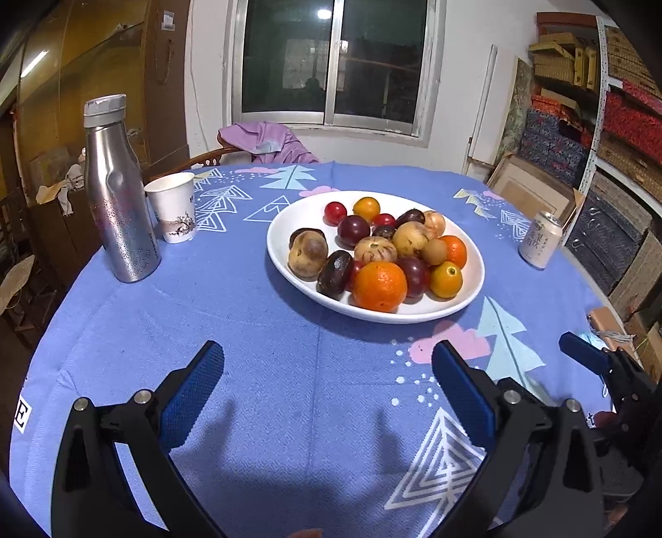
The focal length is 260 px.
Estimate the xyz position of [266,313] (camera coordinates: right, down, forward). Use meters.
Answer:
(-0.057, 0.039, 0.233)

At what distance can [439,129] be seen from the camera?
4.028ft

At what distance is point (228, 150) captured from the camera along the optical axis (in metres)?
0.997

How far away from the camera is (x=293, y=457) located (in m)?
0.136

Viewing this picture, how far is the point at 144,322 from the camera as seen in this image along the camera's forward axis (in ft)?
0.670

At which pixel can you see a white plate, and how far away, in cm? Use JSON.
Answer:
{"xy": [289, 219], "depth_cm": 32.3}

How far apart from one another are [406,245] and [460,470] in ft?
0.713

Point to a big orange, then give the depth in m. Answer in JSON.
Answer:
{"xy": [380, 285], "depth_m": 0.203}

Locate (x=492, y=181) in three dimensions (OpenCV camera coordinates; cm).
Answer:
(105.4, -57.8, 130.1)

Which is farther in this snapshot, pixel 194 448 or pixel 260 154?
pixel 260 154

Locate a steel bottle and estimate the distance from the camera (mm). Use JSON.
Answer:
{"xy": [118, 194], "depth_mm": 186}

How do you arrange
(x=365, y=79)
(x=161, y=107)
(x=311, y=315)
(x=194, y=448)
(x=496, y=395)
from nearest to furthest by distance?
(x=496, y=395) → (x=194, y=448) → (x=311, y=315) → (x=161, y=107) → (x=365, y=79)

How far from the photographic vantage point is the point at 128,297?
0.224 meters

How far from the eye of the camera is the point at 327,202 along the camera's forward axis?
36.8 cm

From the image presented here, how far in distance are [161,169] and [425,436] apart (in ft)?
4.150

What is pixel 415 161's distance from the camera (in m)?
1.354

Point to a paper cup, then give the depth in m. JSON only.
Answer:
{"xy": [173, 206], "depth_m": 0.277}

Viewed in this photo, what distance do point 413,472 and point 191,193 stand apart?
0.382 m

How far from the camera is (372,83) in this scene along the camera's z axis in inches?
45.69

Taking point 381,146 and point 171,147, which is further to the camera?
point 381,146

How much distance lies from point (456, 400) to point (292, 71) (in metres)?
1.597

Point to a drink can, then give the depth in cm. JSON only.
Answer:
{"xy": [542, 240], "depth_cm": 30.7}
